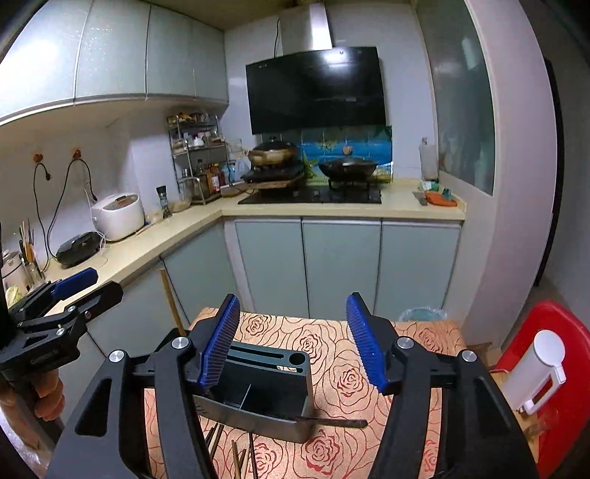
Between the point at (363, 265) and the point at (237, 78), the one more in the foreground is the point at (363, 265).
The point at (437, 113) sits 103.7 centimetres from the camera.
Seen from the camera, the point at (432, 308) lies at a depth of 101.7 centimetres.
Along the camera's viewing axis, the point at (155, 132) is 106.0 centimetres out.
The point at (203, 154) lies at roughly 136.7 centimetres from the camera.
Measured from the camera, the point at (153, 218) is 107.4 centimetres away.
In the real scene, the point at (155, 132) and the point at (363, 265) are separated by 137.3 centimetres, point to point.
Between the point at (153, 218) and the point at (432, 308), the distance is 156.5 centimetres.
